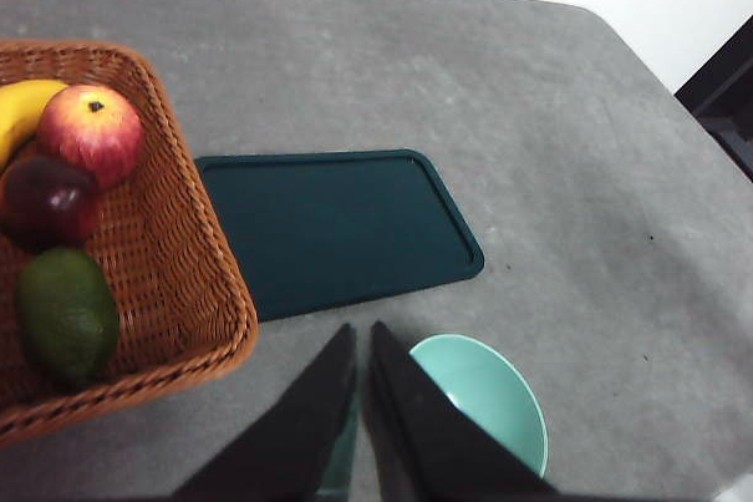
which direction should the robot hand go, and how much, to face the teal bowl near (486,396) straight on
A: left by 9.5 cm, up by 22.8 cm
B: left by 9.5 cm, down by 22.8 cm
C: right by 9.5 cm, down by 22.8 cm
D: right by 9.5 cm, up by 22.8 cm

C

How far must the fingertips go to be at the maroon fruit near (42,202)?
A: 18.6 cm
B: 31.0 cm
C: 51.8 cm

B

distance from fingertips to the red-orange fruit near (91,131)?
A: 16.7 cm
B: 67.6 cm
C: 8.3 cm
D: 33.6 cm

D

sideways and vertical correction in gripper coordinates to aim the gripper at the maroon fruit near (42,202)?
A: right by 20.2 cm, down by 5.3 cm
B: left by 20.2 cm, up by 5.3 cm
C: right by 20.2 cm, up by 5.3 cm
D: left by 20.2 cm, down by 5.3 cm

D

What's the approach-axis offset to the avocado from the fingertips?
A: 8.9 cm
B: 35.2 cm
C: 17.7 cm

C

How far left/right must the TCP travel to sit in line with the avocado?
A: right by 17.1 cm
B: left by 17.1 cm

B

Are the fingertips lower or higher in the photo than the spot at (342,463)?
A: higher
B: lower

A

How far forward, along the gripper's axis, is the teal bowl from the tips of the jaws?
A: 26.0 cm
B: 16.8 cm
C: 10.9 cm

A

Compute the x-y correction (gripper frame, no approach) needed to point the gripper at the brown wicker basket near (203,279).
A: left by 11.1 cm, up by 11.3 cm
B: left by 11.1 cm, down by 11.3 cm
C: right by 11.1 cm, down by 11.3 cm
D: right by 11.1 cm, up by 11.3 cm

B

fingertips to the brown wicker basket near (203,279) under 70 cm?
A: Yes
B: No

A

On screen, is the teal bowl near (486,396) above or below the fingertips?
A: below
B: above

A

